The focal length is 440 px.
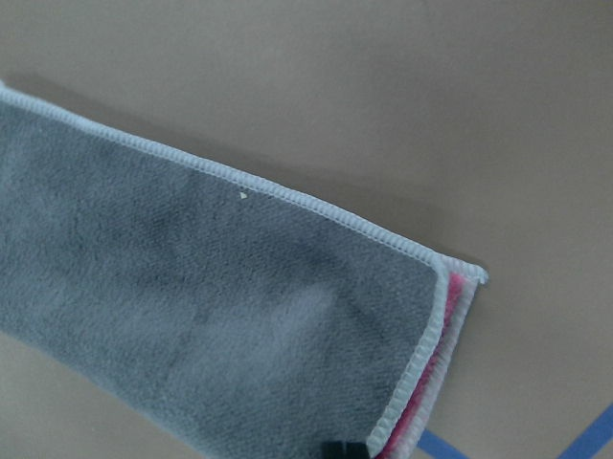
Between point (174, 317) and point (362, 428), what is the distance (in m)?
0.091

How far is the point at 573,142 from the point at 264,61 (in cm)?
12.9

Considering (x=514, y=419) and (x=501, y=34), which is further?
(x=514, y=419)

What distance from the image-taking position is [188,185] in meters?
0.197

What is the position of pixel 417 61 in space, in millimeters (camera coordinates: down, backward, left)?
(-67, -178, -44)

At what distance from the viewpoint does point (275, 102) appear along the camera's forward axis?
0.192 m

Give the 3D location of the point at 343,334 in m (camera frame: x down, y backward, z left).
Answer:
(0.043, -0.179, -0.015)

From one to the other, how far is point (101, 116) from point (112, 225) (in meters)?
0.053

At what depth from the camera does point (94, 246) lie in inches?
7.93

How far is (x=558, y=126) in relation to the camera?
17.2cm

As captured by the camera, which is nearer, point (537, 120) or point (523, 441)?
point (537, 120)

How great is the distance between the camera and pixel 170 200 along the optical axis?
7.77 inches

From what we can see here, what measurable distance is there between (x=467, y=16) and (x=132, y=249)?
0.561 ft

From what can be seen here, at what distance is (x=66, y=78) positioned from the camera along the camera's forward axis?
20.9 centimetres

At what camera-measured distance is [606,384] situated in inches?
7.28

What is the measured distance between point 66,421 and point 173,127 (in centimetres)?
17.7

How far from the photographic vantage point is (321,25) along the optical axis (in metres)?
0.183

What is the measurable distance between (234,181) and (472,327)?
0.400 feet

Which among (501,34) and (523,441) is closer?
(501,34)

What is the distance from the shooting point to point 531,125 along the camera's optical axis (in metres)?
0.174

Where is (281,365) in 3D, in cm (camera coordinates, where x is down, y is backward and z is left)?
(5.6, -17.9, 1.0)
